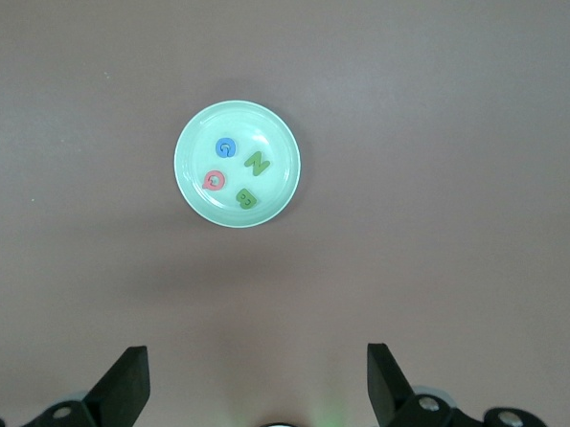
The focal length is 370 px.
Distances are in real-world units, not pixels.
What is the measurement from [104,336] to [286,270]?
35.6 cm

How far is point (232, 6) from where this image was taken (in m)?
0.56

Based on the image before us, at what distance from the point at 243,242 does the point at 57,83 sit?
0.39 meters

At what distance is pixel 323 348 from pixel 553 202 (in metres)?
0.46

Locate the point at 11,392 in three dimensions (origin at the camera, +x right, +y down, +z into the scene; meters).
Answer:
(-0.520, 0.339, 0.692)

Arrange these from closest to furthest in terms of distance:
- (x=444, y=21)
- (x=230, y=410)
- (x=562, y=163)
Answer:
(x=444, y=21) → (x=562, y=163) → (x=230, y=410)

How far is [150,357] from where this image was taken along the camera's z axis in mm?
674

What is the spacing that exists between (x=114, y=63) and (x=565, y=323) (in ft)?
2.87

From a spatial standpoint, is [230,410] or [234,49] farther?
[230,410]

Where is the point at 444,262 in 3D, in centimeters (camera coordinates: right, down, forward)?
(27.0, 8.4, 62.9)

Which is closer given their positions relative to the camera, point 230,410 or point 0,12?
point 0,12

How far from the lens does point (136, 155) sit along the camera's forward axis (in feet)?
1.98

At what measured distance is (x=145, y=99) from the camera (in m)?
0.59

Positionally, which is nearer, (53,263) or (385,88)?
(385,88)

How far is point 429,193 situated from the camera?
0.61 m

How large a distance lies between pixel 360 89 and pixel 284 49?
0.438 feet

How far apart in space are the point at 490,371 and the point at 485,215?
0.958 ft

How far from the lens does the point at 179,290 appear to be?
2.126 feet

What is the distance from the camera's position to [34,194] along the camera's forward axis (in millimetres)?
620

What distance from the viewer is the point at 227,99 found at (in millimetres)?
585

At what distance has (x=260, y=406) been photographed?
68.9 centimetres

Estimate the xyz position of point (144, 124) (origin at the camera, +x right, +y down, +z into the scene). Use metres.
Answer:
(-0.227, -0.143, 0.595)

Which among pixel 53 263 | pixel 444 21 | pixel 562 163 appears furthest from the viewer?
pixel 53 263
